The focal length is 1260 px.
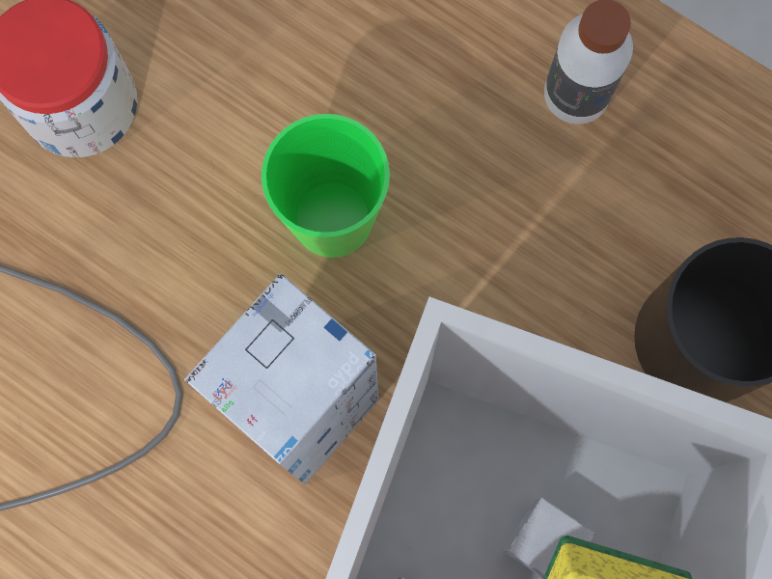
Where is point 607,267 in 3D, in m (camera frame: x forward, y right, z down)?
(0.852, 0.150, -0.015)

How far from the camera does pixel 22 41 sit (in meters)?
0.783

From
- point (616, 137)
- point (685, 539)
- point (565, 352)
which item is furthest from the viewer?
point (616, 137)

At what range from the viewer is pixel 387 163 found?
76.1 centimetres

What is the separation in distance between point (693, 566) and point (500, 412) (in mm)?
169

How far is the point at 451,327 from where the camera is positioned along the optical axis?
2.057 ft

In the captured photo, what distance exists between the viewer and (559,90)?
83.4cm

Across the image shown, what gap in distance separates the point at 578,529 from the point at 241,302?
26.7 centimetres

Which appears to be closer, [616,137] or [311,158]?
[311,158]

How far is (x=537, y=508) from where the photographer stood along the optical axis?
2.552ft

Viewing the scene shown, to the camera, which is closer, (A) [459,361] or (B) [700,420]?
(B) [700,420]

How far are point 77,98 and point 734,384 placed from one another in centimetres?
43.4

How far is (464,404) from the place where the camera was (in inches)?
32.70

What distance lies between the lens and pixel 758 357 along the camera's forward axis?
0.836 meters

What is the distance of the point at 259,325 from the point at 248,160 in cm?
25.1

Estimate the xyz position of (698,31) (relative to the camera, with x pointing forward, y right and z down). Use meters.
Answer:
(0.887, 0.220, -0.182)

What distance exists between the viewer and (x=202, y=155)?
869 millimetres
